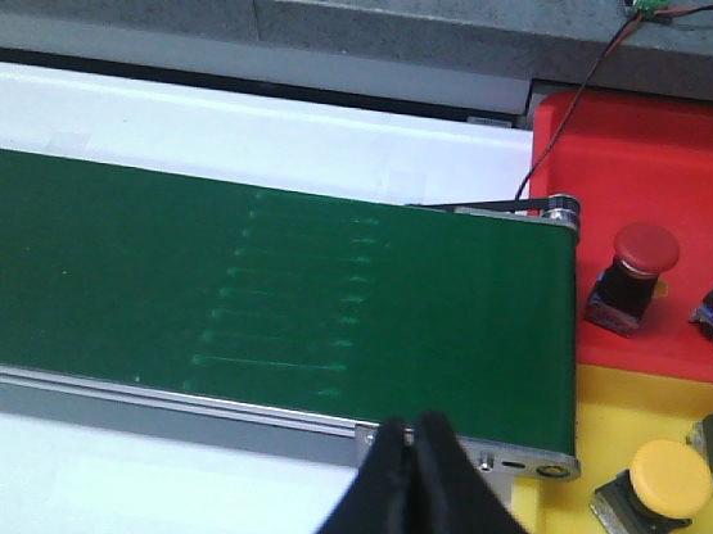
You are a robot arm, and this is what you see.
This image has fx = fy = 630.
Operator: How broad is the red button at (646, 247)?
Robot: Maybe 3.7 cm.
